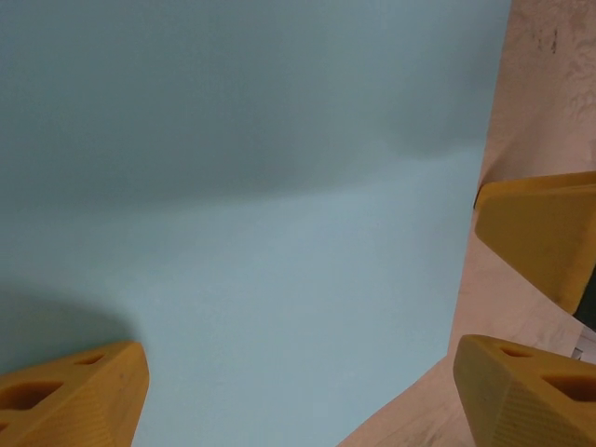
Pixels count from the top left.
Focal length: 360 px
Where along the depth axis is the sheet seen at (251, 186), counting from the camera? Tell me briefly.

The z-distance from the camera to the sheet seen at (251, 186) is 10.2 cm.

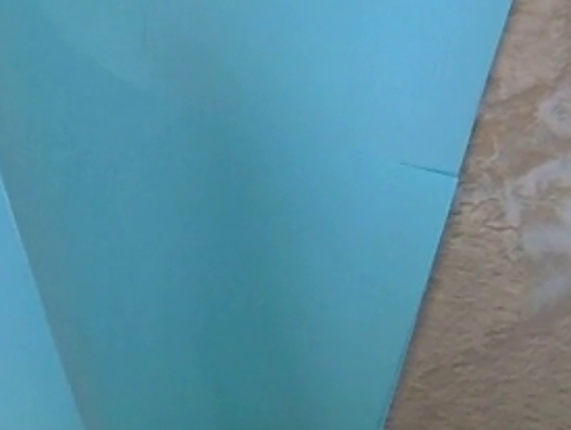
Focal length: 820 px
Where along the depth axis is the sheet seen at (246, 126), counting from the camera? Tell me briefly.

The z-distance from the camera to the sheet seen at (246, 126) is 10.2 cm.

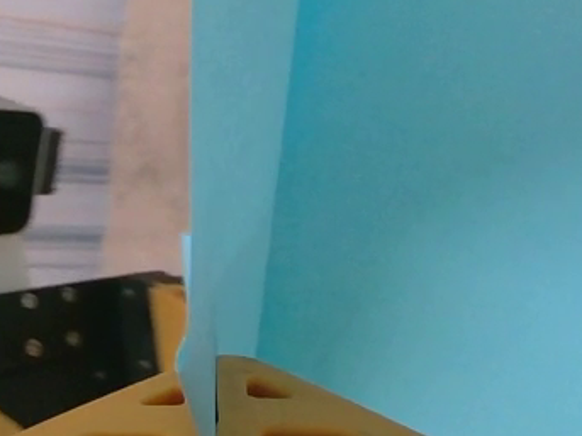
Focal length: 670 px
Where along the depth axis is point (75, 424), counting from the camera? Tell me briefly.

The z-distance from the camera to point (75, 424) is 7.3 cm.

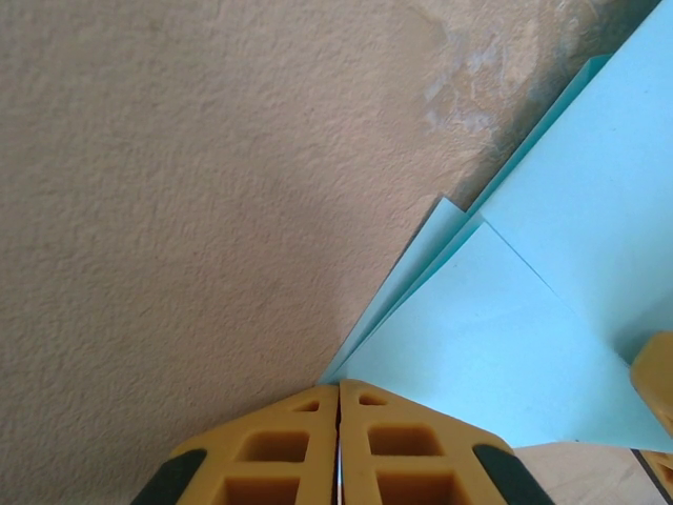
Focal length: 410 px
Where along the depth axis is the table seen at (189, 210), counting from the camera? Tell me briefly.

The z-distance from the camera to the table seen at (189, 210) is 6.0 cm.

